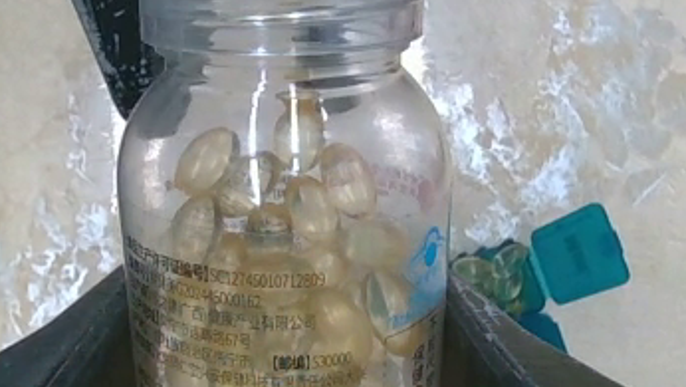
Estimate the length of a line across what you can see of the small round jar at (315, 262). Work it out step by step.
Real size: about 4.5 cm
Edge pixels: (127, 262), (445, 262)
Apparent size = 445 - 127 = 318 px
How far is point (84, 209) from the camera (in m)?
0.319
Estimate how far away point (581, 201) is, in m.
0.315
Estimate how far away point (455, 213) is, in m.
0.314
